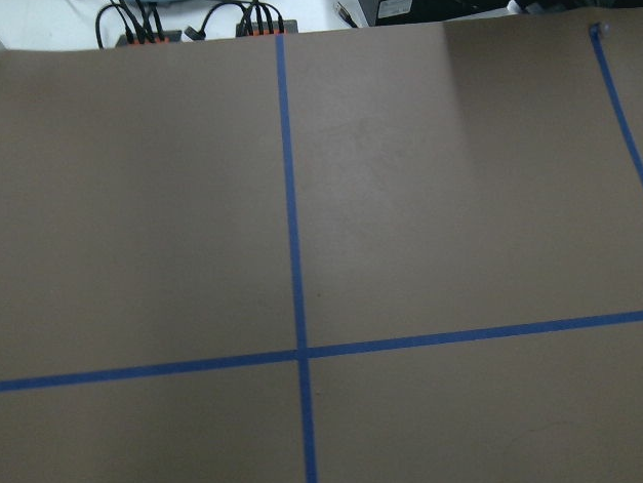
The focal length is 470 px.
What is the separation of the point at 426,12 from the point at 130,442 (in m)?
0.667

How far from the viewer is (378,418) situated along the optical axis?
0.442 m

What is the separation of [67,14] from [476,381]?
78.8cm

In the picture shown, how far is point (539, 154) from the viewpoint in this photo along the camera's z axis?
0.542m

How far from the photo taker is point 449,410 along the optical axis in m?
0.445

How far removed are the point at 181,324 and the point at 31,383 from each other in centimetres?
14.7

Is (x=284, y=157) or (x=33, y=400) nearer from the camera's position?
(x=33, y=400)

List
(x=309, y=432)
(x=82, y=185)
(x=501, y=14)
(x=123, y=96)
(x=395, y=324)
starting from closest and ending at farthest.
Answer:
(x=309, y=432) < (x=395, y=324) < (x=82, y=185) < (x=123, y=96) < (x=501, y=14)

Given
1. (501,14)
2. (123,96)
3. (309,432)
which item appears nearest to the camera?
(309,432)

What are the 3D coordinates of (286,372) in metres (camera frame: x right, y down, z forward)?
(-0.033, 0.126, 0.456)

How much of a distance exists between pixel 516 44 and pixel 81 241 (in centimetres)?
56.6

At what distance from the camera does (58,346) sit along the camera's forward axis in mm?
463

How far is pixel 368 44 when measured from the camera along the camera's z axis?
1.948ft

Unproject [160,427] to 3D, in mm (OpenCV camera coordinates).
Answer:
(-148, 171, 438)

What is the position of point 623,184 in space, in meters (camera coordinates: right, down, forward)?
(0.339, -0.065, 0.530)

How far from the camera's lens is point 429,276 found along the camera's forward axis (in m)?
0.491

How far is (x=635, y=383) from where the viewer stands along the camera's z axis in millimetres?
456

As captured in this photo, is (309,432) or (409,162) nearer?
(309,432)

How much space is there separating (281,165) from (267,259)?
0.112 m

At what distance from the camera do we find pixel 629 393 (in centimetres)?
45.2

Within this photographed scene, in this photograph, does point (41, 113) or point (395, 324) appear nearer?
point (395, 324)

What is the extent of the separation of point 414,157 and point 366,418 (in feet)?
0.938

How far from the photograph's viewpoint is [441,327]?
0.473 meters
